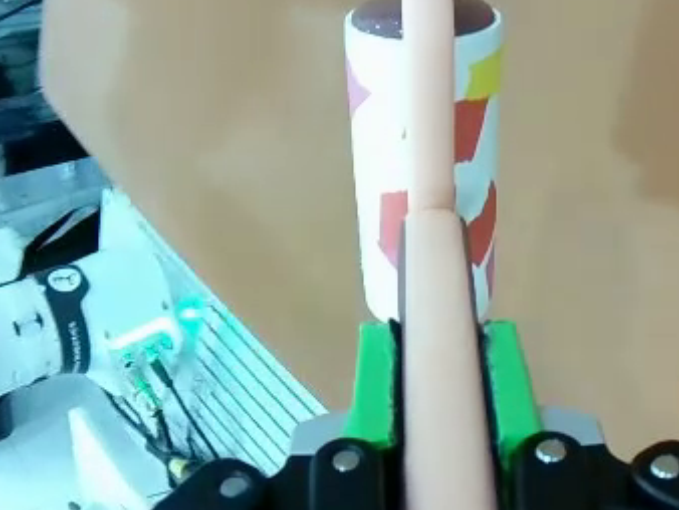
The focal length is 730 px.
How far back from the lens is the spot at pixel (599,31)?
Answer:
About 28.2 cm.
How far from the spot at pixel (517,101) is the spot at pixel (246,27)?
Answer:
It's about 22.2 cm.
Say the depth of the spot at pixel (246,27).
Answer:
Approximately 47.0 cm.
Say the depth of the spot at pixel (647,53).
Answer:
About 26.8 cm from the camera.
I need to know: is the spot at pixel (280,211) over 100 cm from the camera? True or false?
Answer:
False.
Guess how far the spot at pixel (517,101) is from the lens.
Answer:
About 32.4 cm.
